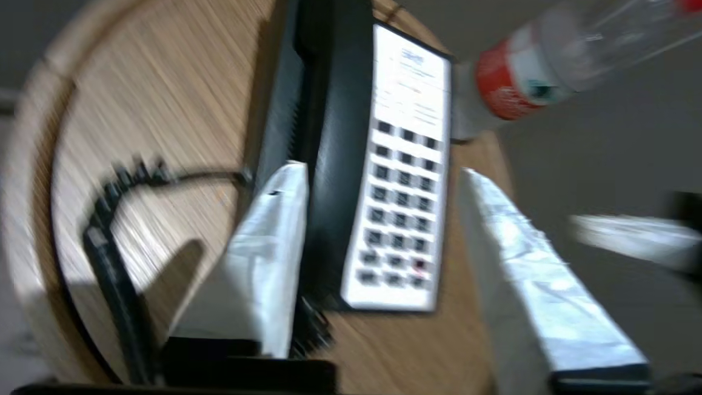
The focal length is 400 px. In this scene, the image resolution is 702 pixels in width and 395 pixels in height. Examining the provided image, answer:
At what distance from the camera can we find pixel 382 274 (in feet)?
0.899

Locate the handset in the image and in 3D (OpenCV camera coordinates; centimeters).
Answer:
[334,154], at (-0.9, -2.4, 22.3)

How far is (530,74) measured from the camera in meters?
0.296

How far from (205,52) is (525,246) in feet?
0.860

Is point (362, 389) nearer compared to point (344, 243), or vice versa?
point (344, 243)

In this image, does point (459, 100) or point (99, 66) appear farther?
point (459, 100)

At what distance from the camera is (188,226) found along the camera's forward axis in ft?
0.804

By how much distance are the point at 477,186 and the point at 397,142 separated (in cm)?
18.2

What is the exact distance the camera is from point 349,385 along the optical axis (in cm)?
27.9

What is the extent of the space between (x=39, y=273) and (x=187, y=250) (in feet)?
0.241

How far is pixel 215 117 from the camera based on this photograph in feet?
0.896

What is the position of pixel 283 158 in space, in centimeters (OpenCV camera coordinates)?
(-4.1, -2.3, 23.9)

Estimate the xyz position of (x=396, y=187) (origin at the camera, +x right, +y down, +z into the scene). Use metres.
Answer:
(0.033, -0.007, 0.287)

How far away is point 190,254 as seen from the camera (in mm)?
244

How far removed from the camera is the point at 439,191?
0.311 m

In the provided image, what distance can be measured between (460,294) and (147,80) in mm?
303

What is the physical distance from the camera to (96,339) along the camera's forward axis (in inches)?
8.04

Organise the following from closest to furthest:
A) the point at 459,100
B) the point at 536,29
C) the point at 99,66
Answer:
1. the point at 99,66
2. the point at 536,29
3. the point at 459,100
